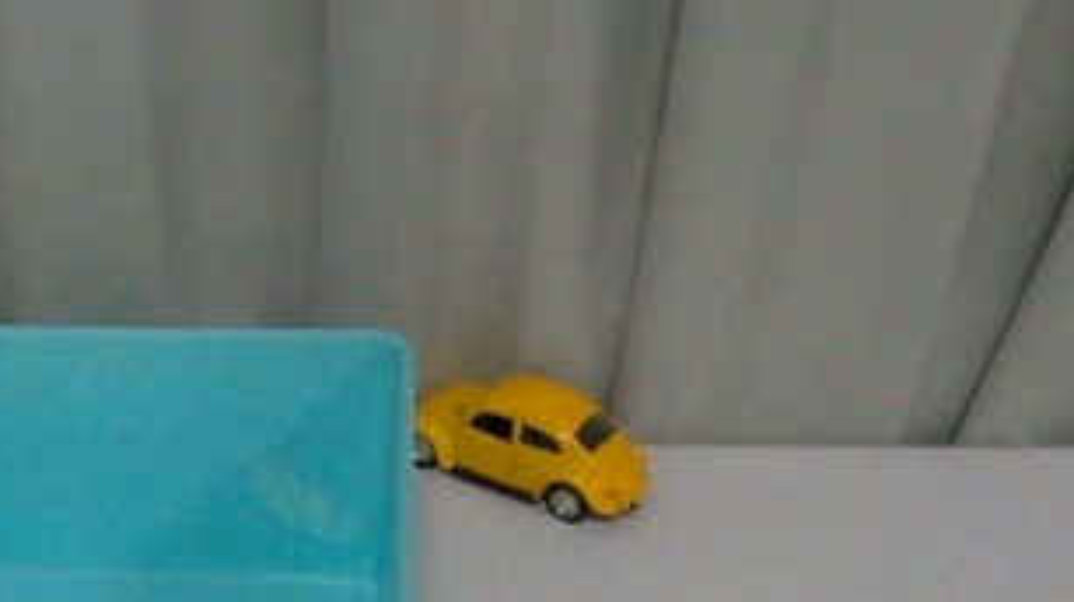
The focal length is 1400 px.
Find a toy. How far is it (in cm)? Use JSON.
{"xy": [533, 439], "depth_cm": 55.9}
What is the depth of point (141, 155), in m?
0.529
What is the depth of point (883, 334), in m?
0.572
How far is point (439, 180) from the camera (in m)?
0.539
